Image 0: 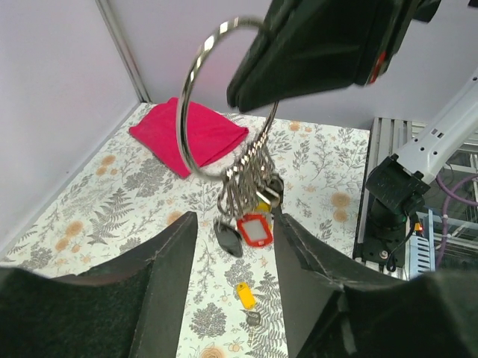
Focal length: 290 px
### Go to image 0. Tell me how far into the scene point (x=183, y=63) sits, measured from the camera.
~83.9 cm

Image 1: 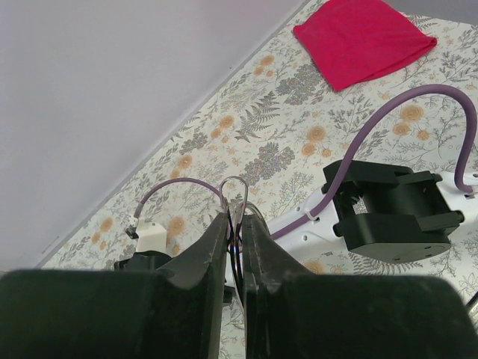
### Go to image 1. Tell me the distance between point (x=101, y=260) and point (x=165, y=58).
~51.4 cm

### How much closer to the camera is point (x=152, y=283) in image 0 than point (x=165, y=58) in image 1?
63.4 cm

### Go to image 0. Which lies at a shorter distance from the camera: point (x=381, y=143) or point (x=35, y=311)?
Point (x=35, y=311)

